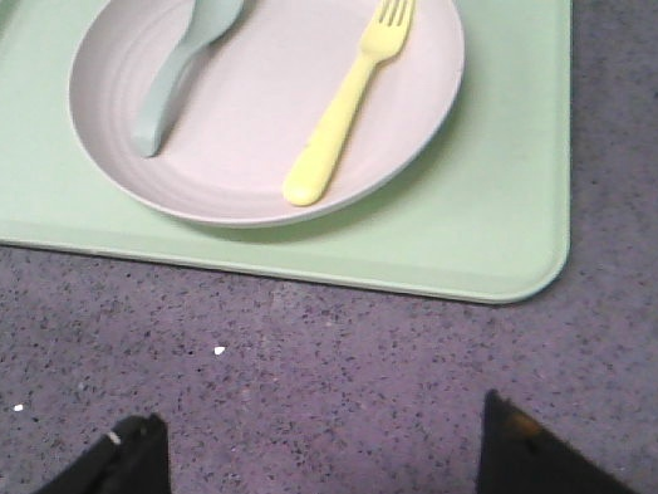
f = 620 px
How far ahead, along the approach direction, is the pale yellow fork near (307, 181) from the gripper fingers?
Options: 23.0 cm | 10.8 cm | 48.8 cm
23.0 cm
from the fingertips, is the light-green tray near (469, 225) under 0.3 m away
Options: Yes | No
Yes
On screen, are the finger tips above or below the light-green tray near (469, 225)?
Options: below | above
below
